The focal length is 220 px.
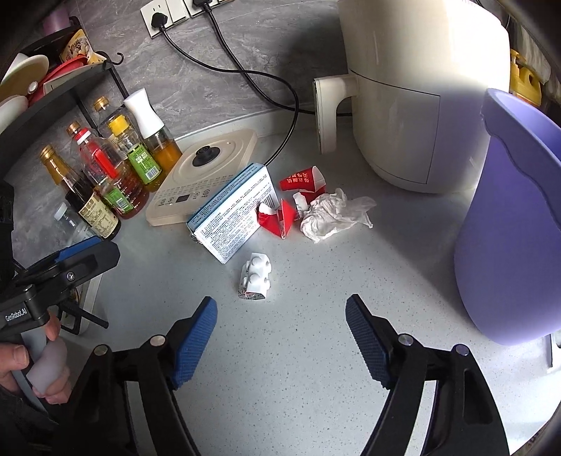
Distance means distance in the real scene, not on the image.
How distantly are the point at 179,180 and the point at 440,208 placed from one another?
0.399 m

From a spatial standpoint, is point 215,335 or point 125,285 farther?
point 125,285

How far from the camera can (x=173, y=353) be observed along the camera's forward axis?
0.217 ft

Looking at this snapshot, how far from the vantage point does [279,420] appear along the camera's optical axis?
0.437 ft

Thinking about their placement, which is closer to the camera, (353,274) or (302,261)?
(353,274)

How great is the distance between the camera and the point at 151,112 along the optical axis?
0.309 meters

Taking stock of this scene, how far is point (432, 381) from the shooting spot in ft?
0.385

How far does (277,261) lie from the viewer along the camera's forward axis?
22.7 centimetres

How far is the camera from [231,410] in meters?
0.145

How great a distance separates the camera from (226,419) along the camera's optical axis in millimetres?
140

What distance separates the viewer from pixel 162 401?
0.042 meters

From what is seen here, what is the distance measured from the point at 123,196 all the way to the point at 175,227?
0.158 m

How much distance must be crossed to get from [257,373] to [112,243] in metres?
0.155

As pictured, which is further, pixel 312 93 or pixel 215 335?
pixel 312 93

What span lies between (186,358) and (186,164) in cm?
38.3

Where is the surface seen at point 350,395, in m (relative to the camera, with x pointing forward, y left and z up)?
(0.134, -0.057, -0.125)

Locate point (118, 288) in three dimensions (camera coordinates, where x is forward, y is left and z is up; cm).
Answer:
(26.5, 25.7, -7.5)

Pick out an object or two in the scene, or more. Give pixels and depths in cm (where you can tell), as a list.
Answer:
- small white pill blister (255, 277): 19.3 cm
- crumpled white tissue (331, 214): 22.9 cm
- blue-and-white medicine box (233, 213): 21.9 cm
- cream air fryer (421, 94): 12.9 cm
- purple bin (512, 224)
